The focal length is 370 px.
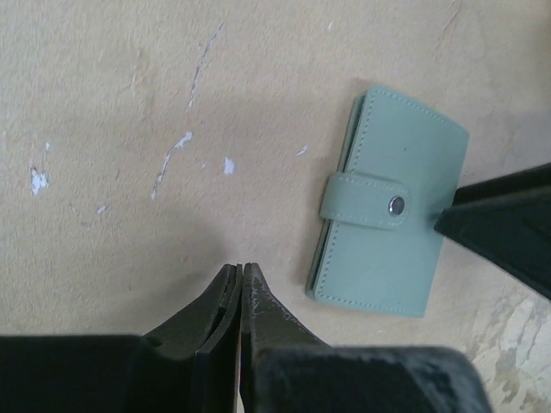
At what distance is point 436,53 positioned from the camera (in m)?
0.204

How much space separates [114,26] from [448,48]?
6.85 inches

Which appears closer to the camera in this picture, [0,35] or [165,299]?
[0,35]

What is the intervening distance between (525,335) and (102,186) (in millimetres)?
313

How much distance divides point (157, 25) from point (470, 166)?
0.193 meters

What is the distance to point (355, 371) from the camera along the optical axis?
3.1 cm

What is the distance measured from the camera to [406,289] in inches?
7.55

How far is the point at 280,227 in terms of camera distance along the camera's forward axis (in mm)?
173

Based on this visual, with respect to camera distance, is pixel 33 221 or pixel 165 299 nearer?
pixel 33 221

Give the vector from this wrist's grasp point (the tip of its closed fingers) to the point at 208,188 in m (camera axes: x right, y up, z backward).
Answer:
(-0.015, 0.034, -0.007)

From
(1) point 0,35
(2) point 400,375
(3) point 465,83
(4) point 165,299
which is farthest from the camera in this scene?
(3) point 465,83

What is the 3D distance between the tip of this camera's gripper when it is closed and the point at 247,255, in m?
0.020

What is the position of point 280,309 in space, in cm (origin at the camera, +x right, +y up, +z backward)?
(0.1, -2.6, -9.4)

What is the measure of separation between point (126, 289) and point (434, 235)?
0.501 feet

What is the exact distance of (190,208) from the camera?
152mm

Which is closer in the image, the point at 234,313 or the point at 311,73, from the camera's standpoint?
the point at 234,313

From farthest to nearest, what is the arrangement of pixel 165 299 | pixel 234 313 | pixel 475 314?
pixel 475 314 → pixel 165 299 → pixel 234 313

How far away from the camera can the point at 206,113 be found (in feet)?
0.492

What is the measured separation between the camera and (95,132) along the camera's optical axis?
0.433 ft

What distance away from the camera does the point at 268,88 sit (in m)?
0.161

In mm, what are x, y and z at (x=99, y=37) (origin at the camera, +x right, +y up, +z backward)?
(-63, 60, -129)

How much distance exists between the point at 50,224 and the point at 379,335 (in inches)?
6.94

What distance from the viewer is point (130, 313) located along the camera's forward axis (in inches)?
5.74

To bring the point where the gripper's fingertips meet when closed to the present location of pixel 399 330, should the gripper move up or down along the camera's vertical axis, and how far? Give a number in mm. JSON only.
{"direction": "down", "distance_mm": 47}

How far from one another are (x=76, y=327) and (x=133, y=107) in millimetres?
86

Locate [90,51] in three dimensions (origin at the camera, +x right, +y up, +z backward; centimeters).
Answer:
(-6.5, 5.5, -12.8)

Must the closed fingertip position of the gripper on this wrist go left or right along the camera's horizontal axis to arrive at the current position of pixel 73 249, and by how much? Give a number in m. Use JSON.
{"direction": "left", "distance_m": 0.061}
